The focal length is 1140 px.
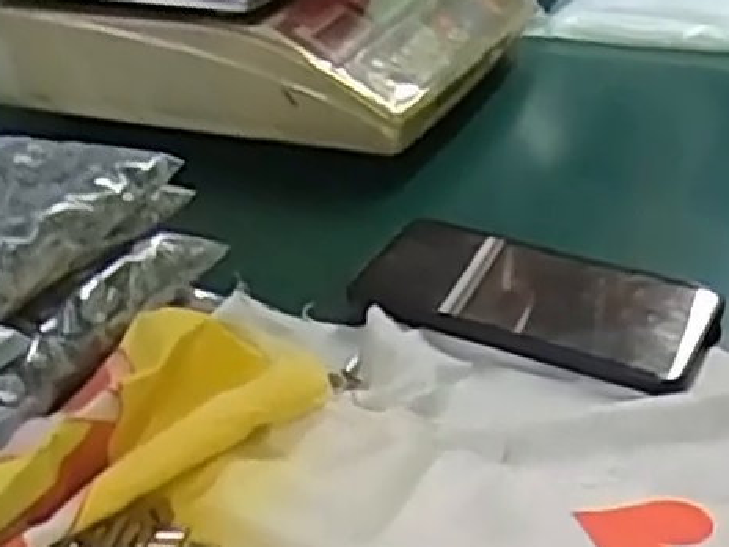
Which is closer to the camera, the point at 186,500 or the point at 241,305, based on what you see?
the point at 186,500

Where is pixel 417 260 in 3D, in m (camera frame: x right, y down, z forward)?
(0.027, -0.007, 0.573)

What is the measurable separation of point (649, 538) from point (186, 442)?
174 millimetres

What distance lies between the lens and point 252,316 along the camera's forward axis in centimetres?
53.5

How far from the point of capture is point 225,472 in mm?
433

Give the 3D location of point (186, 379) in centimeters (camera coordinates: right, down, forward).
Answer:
(-7.2, 4.3, 46.3)

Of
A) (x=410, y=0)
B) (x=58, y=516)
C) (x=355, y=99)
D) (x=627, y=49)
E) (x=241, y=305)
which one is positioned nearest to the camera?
(x=58, y=516)

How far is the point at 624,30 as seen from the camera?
861 millimetres

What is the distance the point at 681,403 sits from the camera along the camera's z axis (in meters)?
0.454

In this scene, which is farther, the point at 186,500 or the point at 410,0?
the point at 410,0

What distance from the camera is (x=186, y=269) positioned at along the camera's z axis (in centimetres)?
51.4

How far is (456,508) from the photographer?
419 millimetres

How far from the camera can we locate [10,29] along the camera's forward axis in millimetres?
740

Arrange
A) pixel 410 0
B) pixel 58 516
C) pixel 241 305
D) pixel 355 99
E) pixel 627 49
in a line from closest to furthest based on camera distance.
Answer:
pixel 58 516 < pixel 241 305 < pixel 355 99 < pixel 410 0 < pixel 627 49

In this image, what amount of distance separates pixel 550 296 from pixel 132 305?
0.605 feet

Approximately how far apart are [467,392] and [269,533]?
0.117 meters

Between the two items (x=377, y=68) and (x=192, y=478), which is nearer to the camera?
(x=192, y=478)

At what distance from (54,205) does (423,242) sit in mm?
192

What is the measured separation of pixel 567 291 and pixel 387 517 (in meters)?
0.157

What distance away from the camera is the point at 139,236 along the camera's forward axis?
1.648ft

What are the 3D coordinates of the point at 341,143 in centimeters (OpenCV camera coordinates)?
(-1.3, -7.7, 67.7)

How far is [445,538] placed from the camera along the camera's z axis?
404 millimetres

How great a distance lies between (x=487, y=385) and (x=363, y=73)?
0.268m
